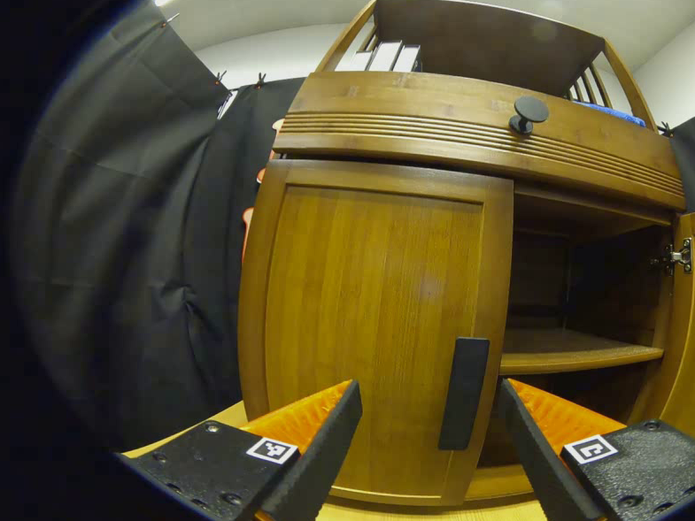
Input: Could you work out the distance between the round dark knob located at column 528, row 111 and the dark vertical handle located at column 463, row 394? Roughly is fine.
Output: 32cm.
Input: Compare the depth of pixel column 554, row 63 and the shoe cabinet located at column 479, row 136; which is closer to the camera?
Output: The shoe cabinet located at column 479, row 136.
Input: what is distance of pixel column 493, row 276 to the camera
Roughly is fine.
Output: 24cm.
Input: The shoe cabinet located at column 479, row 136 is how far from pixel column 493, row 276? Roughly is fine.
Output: 17cm.
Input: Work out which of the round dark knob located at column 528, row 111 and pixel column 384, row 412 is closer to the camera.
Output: The round dark knob located at column 528, row 111.
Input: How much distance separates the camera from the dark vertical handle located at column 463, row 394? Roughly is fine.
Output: 21cm.
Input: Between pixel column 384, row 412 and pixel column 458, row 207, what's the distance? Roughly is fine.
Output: 25cm.
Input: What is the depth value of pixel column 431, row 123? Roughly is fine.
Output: 26cm.
